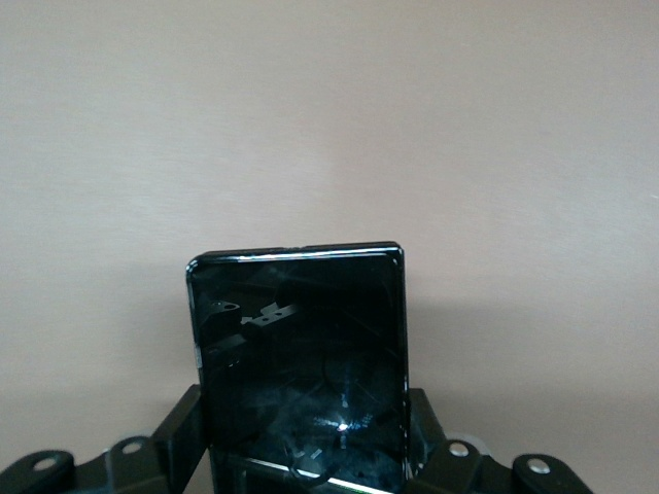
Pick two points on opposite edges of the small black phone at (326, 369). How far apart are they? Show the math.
Actual span: about 7.0 cm
Edge pixels: (200, 374), (407, 366)
Span in the image = sqrt((407 - 200)^2 + (374 - 366)^2) = 207 px
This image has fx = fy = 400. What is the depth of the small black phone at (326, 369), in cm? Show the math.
Distance from the camera = focal length * actual span / span in the image = 400 * 7.0 / 207 = 13.5 cm
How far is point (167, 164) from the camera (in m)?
0.186
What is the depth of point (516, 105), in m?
0.209
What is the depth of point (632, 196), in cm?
21.8
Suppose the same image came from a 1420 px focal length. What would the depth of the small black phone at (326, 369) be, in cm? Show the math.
Distance from the camera = focal length * actual span / span in the image = 1420 * 7.0 / 207 = 48.0 cm
